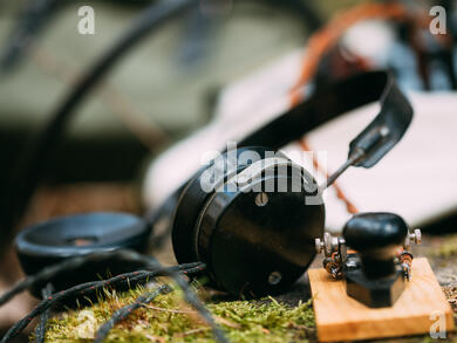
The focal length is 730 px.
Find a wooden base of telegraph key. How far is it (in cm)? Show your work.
Position in the image: (377, 320)
Endpoints: (315, 311), (449, 304)
Span in the image = √((449 − 315)² + (311 − 304)²) = 134 px
True span ≈ 5.4 cm
Distance = focal length × true span / span in the image = 730 × 5.4 / 134 = 29.4 cm
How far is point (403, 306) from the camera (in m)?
0.299
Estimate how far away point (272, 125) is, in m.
0.406
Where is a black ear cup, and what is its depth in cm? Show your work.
Position in the image: (251, 225)
Endpoints: (177, 259), (315, 194)
Span in the image = √((315 − 177)² + (259 − 194)²) = 153 px
True span ≈ 6.7 cm
Distance = focal length × true span / span in the image = 730 × 6.7 / 153 = 32.0 cm
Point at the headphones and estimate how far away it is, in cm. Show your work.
Position in the image: (237, 201)
Endpoints: (33, 289), (409, 121)
Span in the image = √((409 − 33)² + (289 − 121)²) = 412 px
True span ≈ 18.5 cm
Distance = focal length × true span / span in the image = 730 × 18.5 / 412 = 32.8 cm
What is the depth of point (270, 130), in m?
0.406
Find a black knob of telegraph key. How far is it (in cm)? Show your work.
Position in the image: (375, 241)
Endpoints: (372, 213), (380, 278)
Span in the image = √((380 − 372)² + (278 − 213)²) = 65 px
True span ≈ 2.5 cm
Distance = focal length × true span / span in the image = 730 × 2.5 / 65 = 28.1 cm
